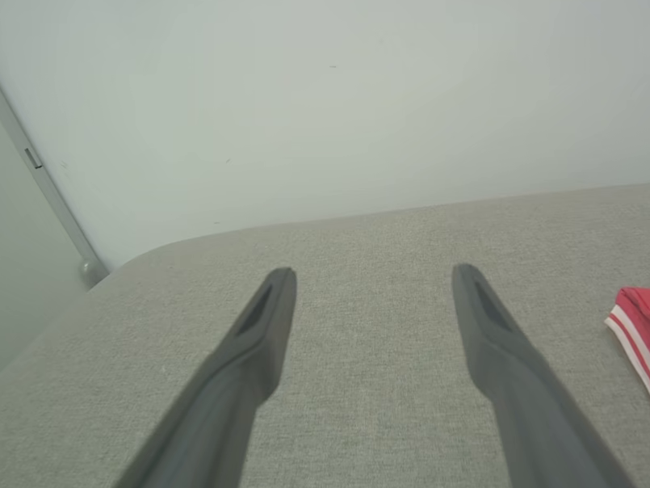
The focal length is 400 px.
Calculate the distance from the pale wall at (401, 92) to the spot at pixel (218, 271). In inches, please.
14.7 inches.

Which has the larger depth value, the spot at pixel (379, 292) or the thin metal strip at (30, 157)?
The thin metal strip at (30, 157).

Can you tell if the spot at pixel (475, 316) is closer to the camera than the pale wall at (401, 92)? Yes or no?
Yes.

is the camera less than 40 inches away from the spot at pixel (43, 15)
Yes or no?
Yes.

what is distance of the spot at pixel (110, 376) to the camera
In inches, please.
13.0 inches.

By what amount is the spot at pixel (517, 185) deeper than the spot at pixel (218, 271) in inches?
6.5 inches.

